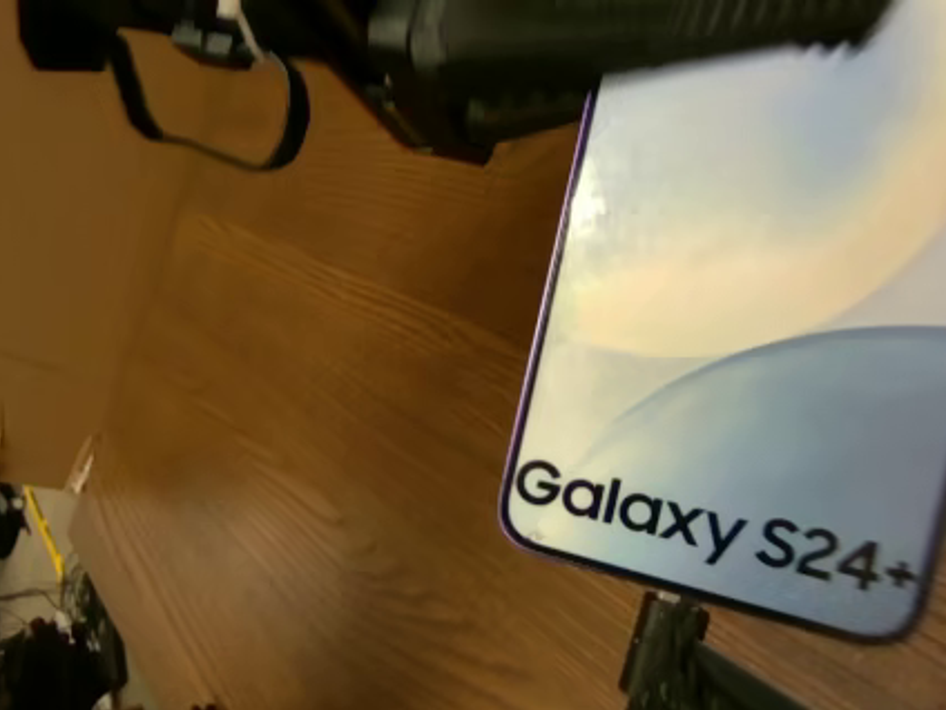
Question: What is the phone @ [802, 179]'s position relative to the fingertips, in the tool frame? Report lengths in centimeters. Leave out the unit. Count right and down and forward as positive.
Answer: (7.6, -5.3, 6.1)

